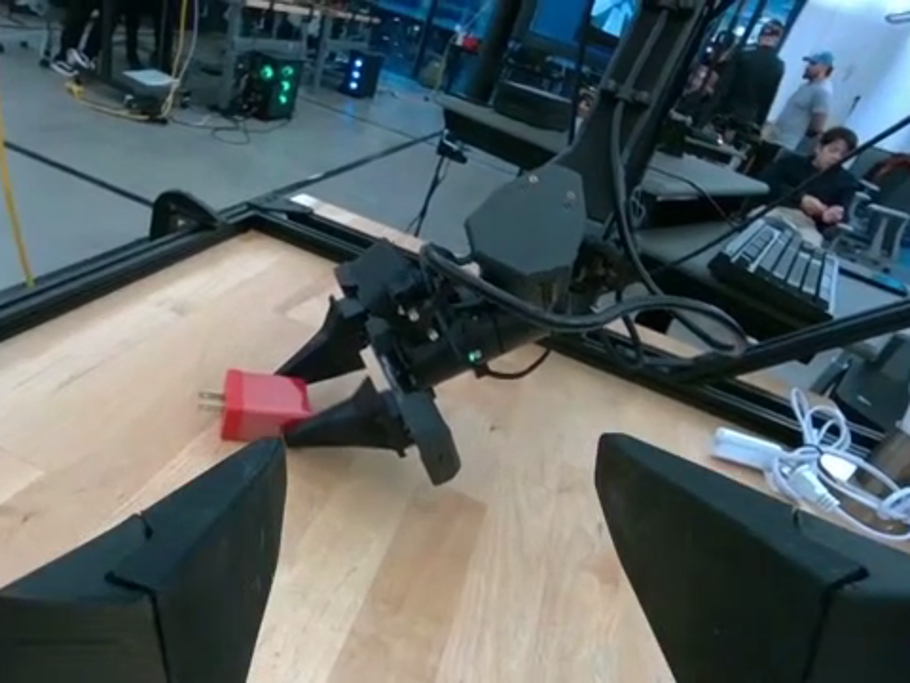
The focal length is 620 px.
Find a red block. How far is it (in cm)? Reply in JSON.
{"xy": [266, 403], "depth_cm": 40.4}
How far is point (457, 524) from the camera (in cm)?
39.0
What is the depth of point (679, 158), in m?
1.227
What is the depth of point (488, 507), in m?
0.413
